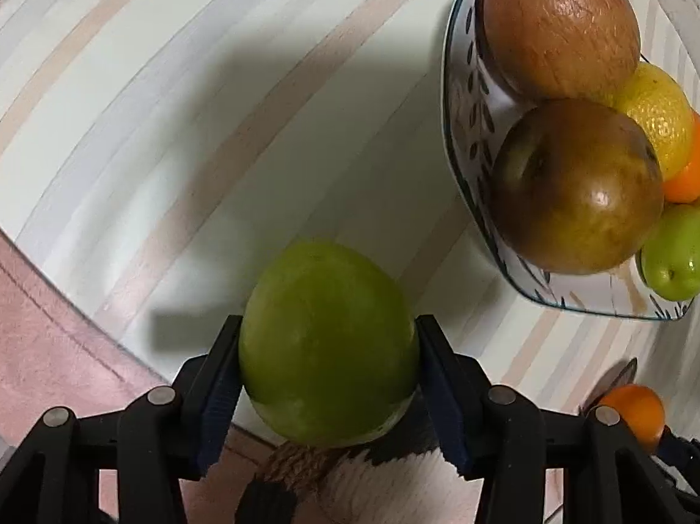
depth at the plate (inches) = 5.4
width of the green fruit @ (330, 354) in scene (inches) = 1.9
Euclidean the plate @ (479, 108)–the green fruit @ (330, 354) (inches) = 4.4
